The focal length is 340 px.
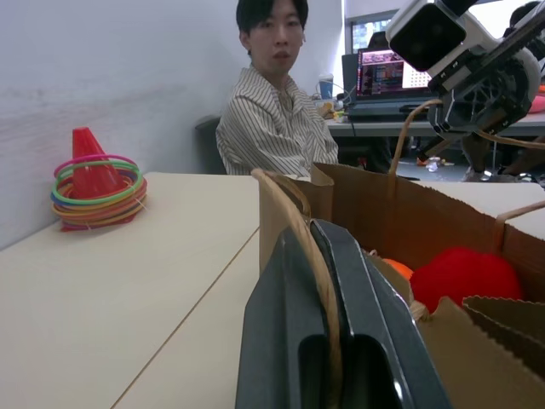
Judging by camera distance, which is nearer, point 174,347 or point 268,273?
point 268,273

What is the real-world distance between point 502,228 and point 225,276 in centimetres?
29.9

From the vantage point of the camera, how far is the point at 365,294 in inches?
2.48

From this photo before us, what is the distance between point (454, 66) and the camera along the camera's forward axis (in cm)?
24.2

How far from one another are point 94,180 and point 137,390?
1.489 feet

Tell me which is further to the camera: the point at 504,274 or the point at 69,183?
the point at 69,183

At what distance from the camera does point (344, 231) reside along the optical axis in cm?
8.0

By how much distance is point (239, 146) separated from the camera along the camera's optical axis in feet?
3.49

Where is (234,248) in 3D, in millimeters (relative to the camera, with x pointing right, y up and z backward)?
(-50, -61, -487)

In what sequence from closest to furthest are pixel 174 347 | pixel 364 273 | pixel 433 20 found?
pixel 364 273 < pixel 433 20 < pixel 174 347

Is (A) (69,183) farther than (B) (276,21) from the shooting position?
No

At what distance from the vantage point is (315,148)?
1.09 m

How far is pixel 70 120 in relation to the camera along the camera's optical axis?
71.4 centimetres

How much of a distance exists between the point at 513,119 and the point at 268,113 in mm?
820

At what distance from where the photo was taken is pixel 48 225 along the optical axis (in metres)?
0.66

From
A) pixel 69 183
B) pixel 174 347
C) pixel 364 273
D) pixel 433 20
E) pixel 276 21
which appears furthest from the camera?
pixel 276 21

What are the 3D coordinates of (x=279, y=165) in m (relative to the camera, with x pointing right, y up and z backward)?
(0.031, 0.118, -0.984)

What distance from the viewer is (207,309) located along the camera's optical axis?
0.37 metres

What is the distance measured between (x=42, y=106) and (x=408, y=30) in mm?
693

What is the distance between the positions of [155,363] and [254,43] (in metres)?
0.90

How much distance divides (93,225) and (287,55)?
696 mm

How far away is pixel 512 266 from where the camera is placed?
257 millimetres

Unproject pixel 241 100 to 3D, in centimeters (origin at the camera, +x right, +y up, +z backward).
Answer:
(-8.3, 32.0, -101.7)
